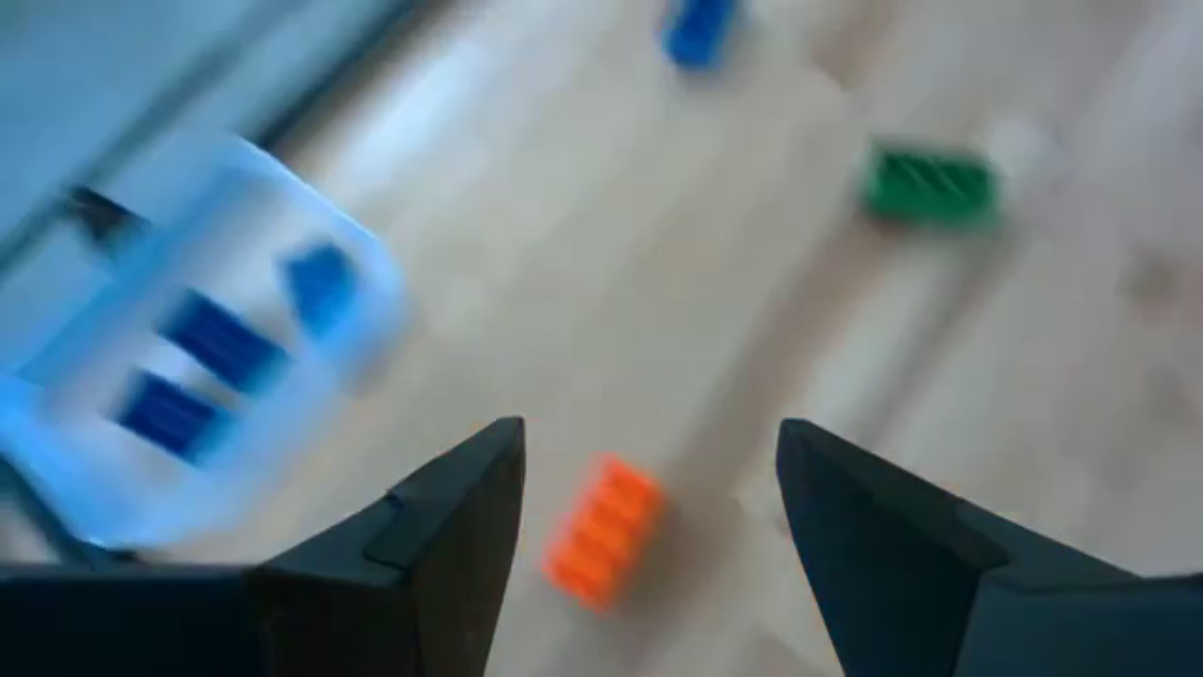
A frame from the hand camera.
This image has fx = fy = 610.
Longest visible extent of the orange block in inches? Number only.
2.6
